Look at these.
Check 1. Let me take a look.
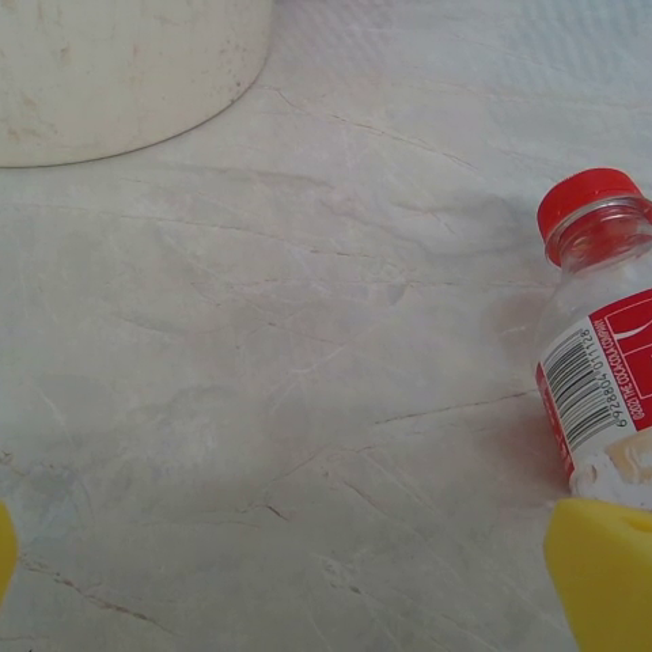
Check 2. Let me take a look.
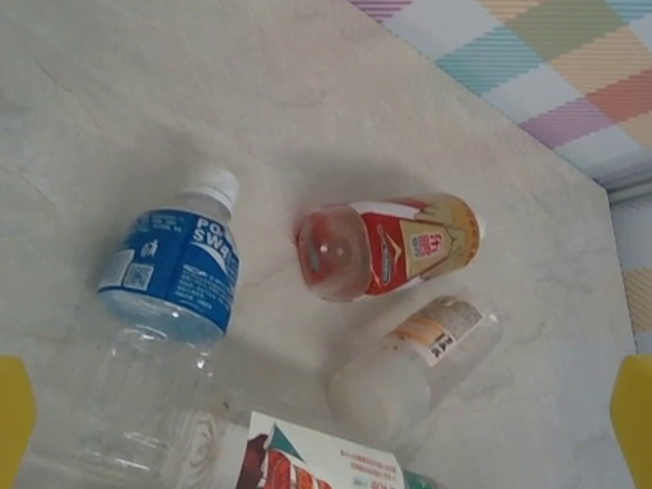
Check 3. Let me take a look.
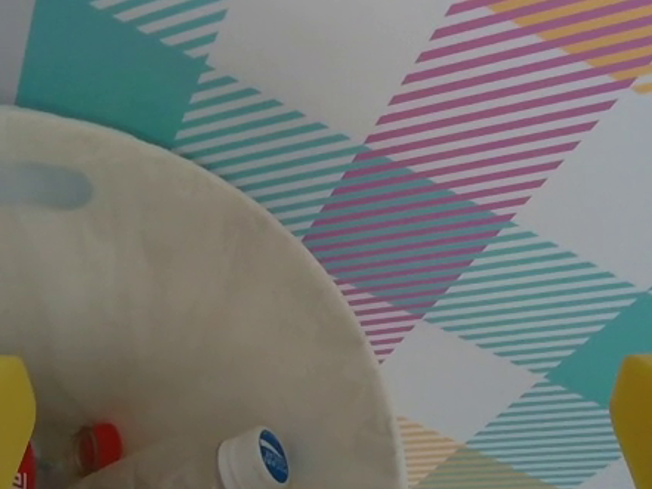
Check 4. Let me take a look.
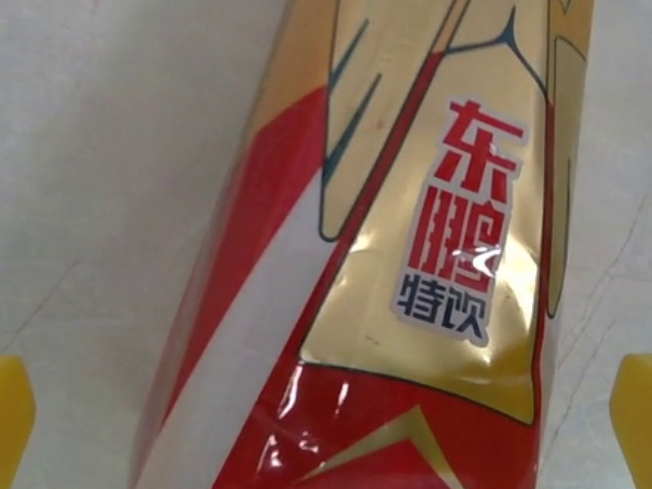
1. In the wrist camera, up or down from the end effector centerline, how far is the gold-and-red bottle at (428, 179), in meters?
Up by 0.030 meters.
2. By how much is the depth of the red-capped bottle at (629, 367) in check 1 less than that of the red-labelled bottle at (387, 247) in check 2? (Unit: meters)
0.257 meters.
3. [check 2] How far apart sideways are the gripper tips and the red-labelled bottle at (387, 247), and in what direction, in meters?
Right by 0.045 meters.
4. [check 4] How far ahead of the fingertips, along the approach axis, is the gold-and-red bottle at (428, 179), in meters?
0.014 meters.
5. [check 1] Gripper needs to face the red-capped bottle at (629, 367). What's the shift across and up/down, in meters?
Right by 0.077 meters, then up by 0.014 meters.
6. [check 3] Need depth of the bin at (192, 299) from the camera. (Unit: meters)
0.316 meters.
